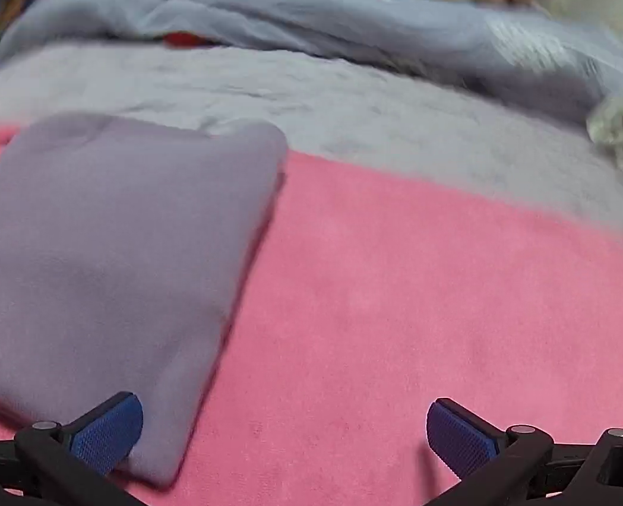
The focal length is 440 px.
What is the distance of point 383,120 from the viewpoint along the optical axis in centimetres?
52.4

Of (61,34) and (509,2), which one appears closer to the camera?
(61,34)

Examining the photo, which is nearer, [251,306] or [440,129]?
[251,306]

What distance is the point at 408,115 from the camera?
0.568 meters

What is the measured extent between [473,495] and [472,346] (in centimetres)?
16.1

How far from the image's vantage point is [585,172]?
56.3 cm

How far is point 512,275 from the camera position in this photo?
11.17 inches

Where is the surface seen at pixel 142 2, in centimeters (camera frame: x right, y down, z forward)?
(-31.7, -49.8, 72.2)

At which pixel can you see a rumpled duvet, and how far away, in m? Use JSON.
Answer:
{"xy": [277, 25], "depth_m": 0.767}

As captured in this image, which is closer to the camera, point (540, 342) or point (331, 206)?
point (540, 342)

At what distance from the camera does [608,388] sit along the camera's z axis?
0.678 ft

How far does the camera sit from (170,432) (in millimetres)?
135

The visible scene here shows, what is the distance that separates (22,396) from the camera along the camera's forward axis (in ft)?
0.397

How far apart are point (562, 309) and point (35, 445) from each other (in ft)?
0.973

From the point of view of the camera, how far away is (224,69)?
0.620 m

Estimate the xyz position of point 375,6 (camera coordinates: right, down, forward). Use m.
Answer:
(0.125, -0.473, 0.751)

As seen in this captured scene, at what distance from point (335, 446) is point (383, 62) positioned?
802mm

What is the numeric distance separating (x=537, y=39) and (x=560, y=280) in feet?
2.301

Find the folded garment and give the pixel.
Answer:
(80,256)
